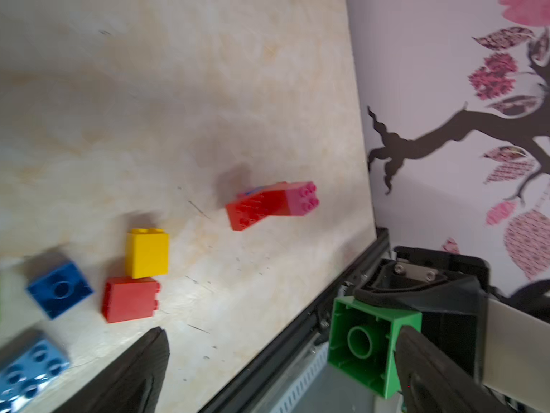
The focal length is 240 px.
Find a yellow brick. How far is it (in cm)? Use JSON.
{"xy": [148, 241], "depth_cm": 23.3}
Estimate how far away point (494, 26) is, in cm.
51.3
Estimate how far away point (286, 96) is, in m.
0.432
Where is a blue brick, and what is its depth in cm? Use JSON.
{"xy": [62, 287], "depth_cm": 19.6}
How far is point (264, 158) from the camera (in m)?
0.390
